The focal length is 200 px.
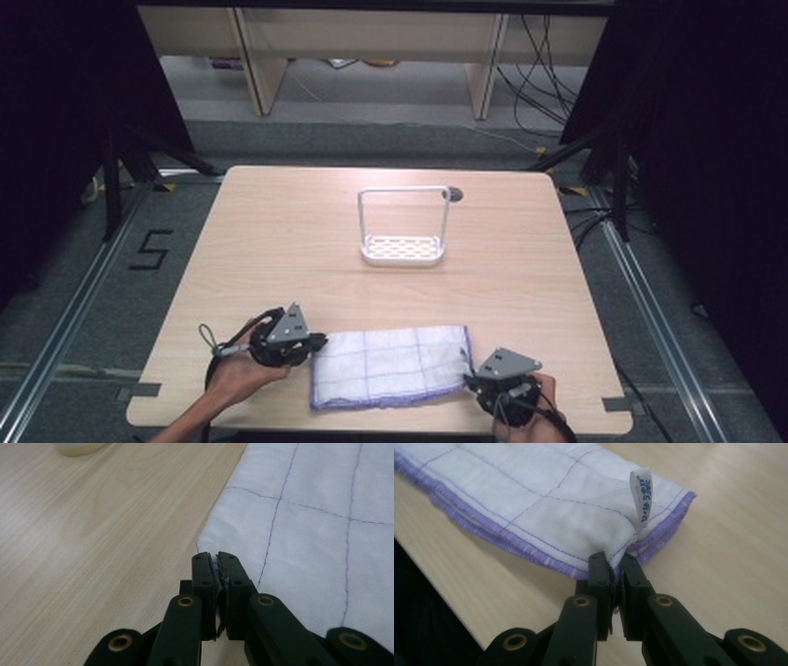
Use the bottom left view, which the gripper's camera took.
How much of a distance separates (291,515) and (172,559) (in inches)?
3.38

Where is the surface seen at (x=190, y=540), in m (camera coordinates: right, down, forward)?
(-0.005, -0.010, 0.144)

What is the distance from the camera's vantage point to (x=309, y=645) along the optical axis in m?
0.051

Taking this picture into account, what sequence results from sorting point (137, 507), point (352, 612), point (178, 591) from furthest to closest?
point (137, 507), point (178, 591), point (352, 612)

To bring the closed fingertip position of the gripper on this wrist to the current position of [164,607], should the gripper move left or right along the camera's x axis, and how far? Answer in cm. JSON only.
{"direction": "left", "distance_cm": 3.0}

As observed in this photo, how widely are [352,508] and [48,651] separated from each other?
212 mm

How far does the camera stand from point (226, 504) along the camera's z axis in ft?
0.485

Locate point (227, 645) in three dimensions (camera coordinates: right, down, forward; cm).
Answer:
(1.6, 5.0, 11.0)

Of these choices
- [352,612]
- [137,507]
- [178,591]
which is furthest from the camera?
[137,507]

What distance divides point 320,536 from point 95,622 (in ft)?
0.483

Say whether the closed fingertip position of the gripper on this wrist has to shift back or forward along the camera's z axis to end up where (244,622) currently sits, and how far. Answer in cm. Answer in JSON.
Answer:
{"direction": "back", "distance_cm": 3.8}

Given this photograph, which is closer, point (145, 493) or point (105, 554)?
point (105, 554)

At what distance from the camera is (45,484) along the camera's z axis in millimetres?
191

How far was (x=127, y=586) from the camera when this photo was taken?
13.3 cm

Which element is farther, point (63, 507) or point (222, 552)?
point (63, 507)

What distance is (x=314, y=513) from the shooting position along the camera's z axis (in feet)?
0.434

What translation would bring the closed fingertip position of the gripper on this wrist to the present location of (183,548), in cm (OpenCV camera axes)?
(-1.9, -1.2, 2.8)

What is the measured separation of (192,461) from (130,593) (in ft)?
0.418

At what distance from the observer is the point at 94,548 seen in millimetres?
150

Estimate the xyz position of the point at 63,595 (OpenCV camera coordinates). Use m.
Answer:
(-0.090, 0.028, 0.135)

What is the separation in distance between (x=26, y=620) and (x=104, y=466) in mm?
144

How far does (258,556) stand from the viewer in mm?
118

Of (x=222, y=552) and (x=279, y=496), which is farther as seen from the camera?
(x=279, y=496)

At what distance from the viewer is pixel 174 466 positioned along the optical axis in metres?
0.182

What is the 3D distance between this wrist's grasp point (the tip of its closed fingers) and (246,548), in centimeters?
2.5

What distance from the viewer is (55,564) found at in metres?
0.147

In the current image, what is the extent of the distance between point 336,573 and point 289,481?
8.7 centimetres
